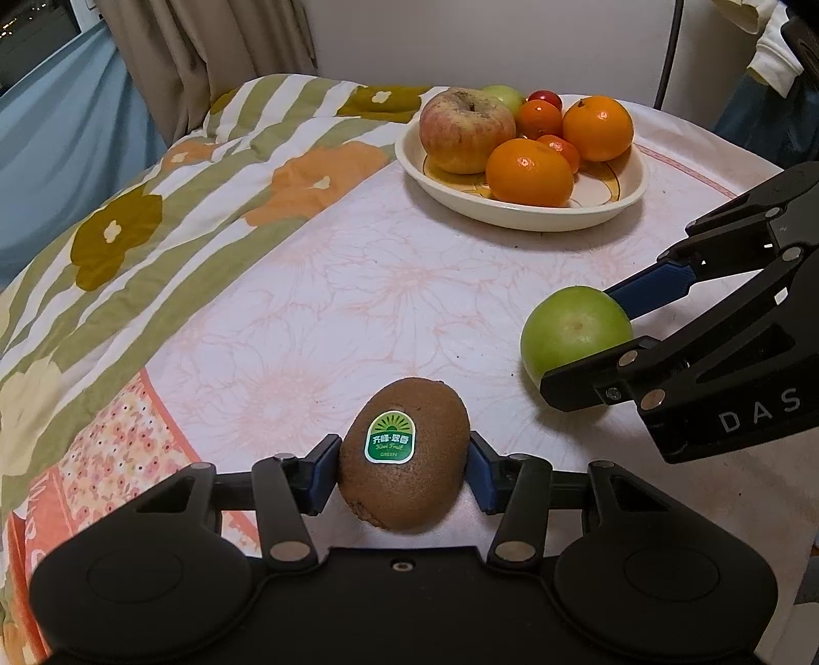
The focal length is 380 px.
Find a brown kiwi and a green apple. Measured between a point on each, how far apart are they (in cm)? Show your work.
Brown kiwi: at (408, 495), depth ≈ 12.7 cm
Green apple: at (578, 322), depth ≈ 13.8 cm
Difference in the image plane ≈ 9.1 cm
Depth difference = 13.8 − 12.7 = 1.1 cm
Distance = √(difference in the image plane² + depth difference²) = √(9.1² + 1.1²) = 9.2 cm
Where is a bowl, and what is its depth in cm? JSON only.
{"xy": [607, 187], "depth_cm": 25.3}
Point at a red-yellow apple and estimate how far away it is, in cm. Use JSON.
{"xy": [461, 123], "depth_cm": 22.4}
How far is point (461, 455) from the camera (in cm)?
13.8
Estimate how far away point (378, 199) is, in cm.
27.8
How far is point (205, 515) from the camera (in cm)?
7.0
